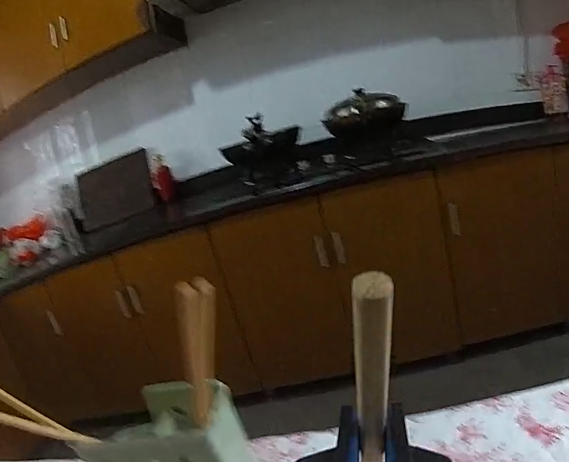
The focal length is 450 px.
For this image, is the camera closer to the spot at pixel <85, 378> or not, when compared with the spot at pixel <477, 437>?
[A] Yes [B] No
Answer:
[B]
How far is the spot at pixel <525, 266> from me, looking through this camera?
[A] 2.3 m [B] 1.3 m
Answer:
[B]
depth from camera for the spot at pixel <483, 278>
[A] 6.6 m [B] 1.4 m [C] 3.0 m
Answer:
[B]
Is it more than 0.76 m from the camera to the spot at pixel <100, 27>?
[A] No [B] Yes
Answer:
[B]
